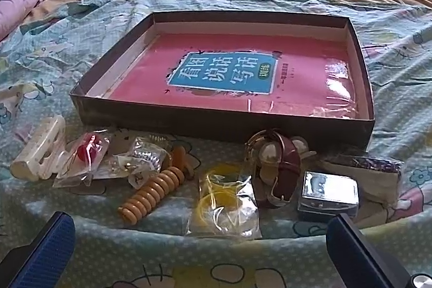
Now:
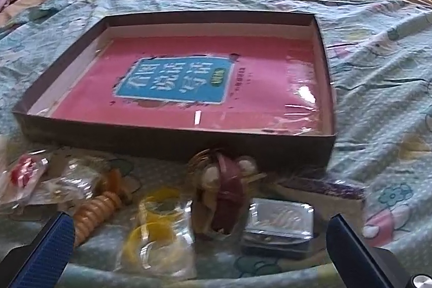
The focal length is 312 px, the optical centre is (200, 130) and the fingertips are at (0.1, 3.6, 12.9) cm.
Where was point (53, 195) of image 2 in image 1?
[121, 169]
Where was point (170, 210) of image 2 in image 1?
[233, 181]
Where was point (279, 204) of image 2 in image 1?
[328, 177]
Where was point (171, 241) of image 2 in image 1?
[237, 207]
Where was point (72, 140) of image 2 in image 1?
[130, 123]
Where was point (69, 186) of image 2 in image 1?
[141, 159]
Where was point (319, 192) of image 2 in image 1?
[362, 167]
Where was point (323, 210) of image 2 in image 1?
[365, 183]
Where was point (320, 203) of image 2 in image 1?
[363, 176]
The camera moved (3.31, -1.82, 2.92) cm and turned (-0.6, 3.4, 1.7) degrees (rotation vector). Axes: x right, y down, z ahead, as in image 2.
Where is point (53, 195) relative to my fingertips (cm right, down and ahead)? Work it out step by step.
Match in image 1: (121, 169)
Lens distortion: too large to triangulate
Depth by eye: about 20.7 cm
Right of the camera: about -10.7 cm
Down from the camera: about 4.7 cm
From the fingertips = (right, down, depth) - fingertips = (-10.7, 4.7, 20.7) - (0.1, 3.6, 12.9) = (-10.8, 1.1, 7.8) cm
Between the fingers? no
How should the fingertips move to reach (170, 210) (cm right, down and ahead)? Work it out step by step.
Match in image 1: (233, 181)
Lens distortion: small
Without the rotation = (233, 181) rotated by (0.6, -3.4, -1.7) degrees = (216, 177)
Disparity in x = 216 - 170 = 46 px
Pixels from centre = 216 - 200 = 16 px
Depth = (focal length * move right - pixels from centre * move ahead) / disparity = (312 * 3.31 - 16 * 2.92) / 46 = (1032.72 - 46.72) / 46 = 986 / 46 = 21.4 cm
Right of the camera = (x - centre x) * depth / focal length = (170 - 200) * 21.4 / 312 = -2.1 cm
Down from the camera = (y - centre y) * depth / focal length = (210 - 130) * 21.4 / 312 = 5.5 cm
From the fingertips = (right, down, depth) - fingertips = (-2.1, 5.5, 21.4) - (0.1, 3.6, 12.9) = (-2.2, 1.9, 8.5) cm
Between the fingers? no
